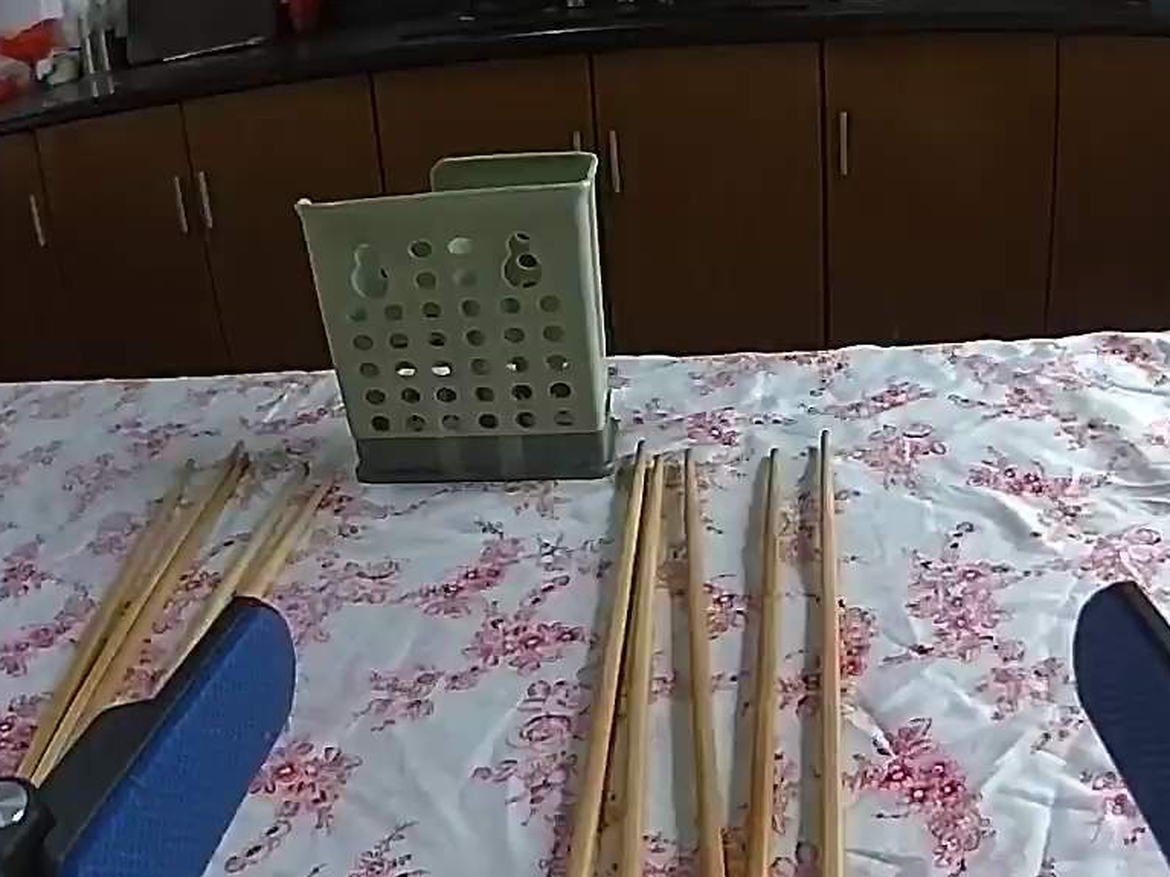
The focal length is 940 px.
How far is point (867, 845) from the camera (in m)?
0.234
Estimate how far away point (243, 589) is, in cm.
35.0
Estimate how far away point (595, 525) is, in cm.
40.2
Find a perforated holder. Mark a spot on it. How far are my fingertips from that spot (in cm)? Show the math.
Where the fingertips would meet: at (693, 588), depth ≈ 12.9 cm
Perforated holder: at (462, 298), depth ≈ 40.4 cm
Ahead = object depth - fingertip depth = 40.4 - 12.9 = 27.5 cm
Right of the fingertips ≈ -9.8 cm
Down from the fingertips ≈ -5.0 cm
Distance = sqrt(ahead^2 + right^2 + down^2) = sqrt(27.5^2 + (-9.8)^2 + (-5.0)^2) = 29.6 cm
